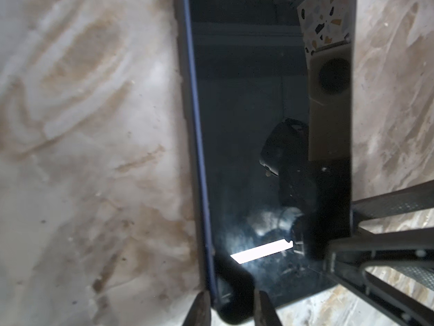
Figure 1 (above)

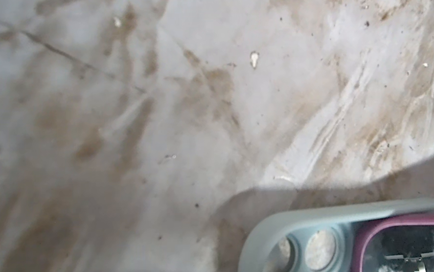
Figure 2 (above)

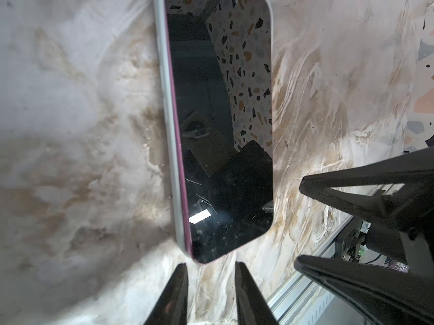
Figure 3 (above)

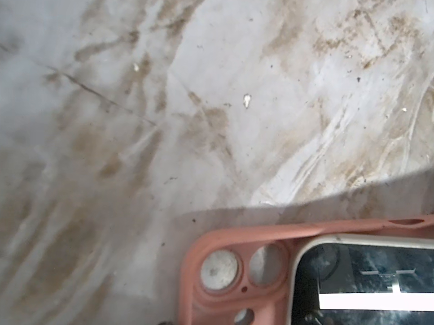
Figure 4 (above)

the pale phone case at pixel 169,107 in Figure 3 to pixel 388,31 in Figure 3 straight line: 0.354 metres
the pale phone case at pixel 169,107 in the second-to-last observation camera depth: 0.098 metres
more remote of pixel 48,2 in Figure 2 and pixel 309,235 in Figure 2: pixel 309,235 in Figure 2
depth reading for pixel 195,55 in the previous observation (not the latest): 0.105 metres
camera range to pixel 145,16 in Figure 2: 0.088 metres
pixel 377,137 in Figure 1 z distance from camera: 0.130 metres
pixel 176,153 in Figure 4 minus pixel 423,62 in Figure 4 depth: -0.028 metres
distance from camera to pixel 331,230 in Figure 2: 0.106 metres
